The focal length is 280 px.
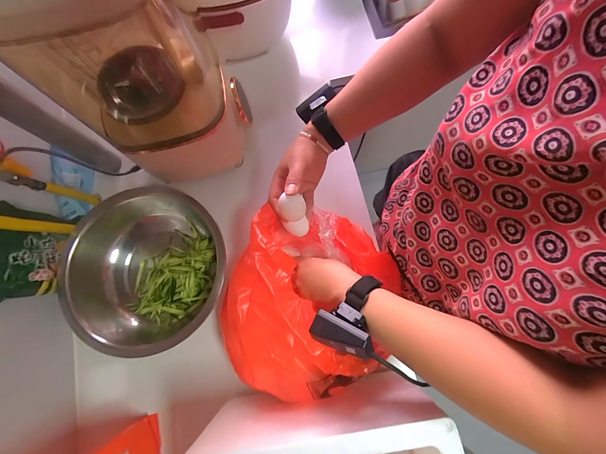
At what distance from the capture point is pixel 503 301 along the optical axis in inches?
9.65

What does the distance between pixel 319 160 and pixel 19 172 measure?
456 mm

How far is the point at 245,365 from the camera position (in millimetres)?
411

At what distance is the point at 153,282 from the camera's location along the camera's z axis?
516mm

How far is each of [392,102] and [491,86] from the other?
0.613 feet

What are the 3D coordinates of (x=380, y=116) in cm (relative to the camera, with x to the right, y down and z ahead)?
(11.9, -17.1, 43.4)

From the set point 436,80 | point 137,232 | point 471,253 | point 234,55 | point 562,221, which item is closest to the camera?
point 562,221

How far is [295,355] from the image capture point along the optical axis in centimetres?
36.2

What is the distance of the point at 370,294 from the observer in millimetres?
328

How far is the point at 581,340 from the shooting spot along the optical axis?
0.20m

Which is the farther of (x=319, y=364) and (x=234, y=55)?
(x=234, y=55)

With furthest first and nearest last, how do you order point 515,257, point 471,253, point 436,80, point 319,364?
point 436,80
point 319,364
point 471,253
point 515,257

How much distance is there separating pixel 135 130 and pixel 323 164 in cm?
30.0

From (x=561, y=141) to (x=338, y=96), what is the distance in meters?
0.31

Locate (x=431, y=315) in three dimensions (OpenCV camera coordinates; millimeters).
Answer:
(138, 95, 301)

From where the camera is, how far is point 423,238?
34.9cm

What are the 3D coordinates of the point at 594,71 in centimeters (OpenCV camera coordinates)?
(18.0, -9.6, 17.3)

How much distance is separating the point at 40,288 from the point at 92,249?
9.2 cm

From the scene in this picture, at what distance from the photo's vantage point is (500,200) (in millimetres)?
250

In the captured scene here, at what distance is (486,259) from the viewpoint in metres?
0.27

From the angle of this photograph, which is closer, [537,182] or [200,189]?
[537,182]

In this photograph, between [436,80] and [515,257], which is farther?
[436,80]

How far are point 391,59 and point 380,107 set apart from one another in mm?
63
